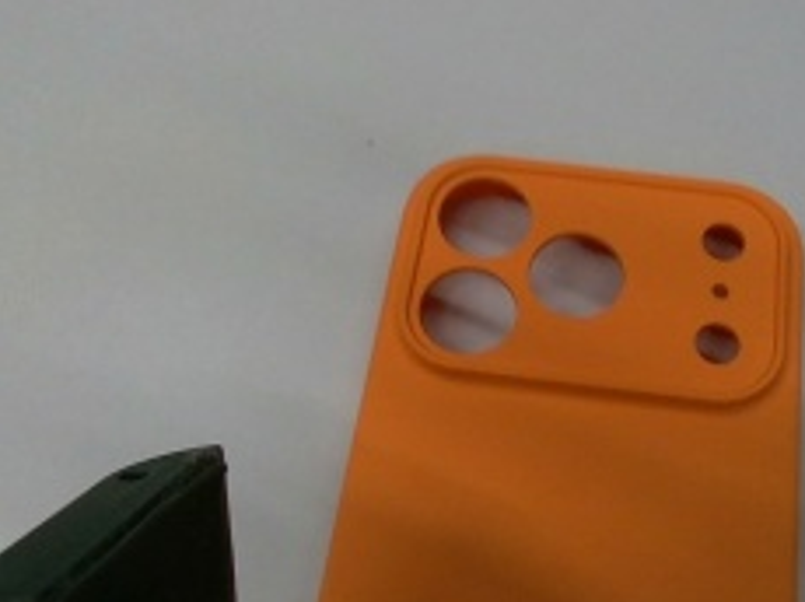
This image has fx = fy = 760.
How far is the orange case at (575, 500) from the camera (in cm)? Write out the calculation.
Physical size ≈ 7.5 cm
Edges: (345, 495), (797, 506)
Size in the image = √((797 − 345)² + (506 − 495)²) = 452 px
Depth = focal length × physical size ÷ size in the image = 760 × 7.5 ÷ 452 = 12.6 cm
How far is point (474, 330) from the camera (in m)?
0.140
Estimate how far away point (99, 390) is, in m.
0.146
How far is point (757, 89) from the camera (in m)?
0.163
